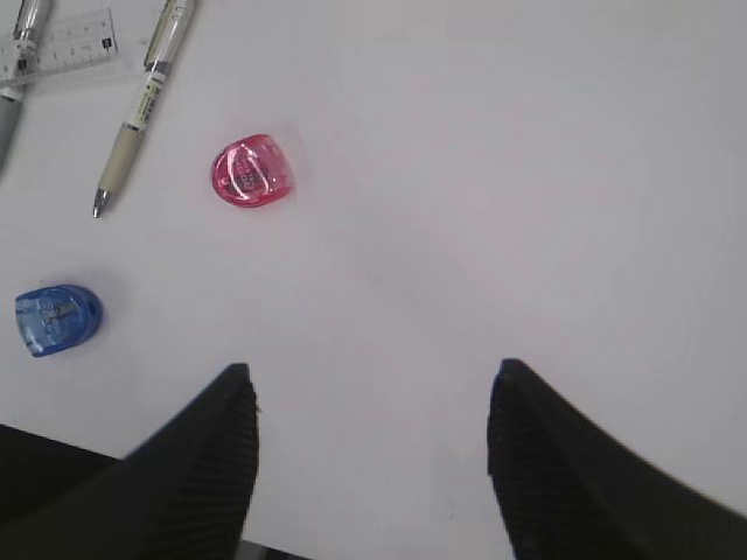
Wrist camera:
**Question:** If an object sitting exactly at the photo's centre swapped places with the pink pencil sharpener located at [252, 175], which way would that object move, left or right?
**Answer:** left

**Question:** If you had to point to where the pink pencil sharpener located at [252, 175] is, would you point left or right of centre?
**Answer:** left

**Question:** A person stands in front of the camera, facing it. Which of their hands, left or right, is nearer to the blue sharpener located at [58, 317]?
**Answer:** right

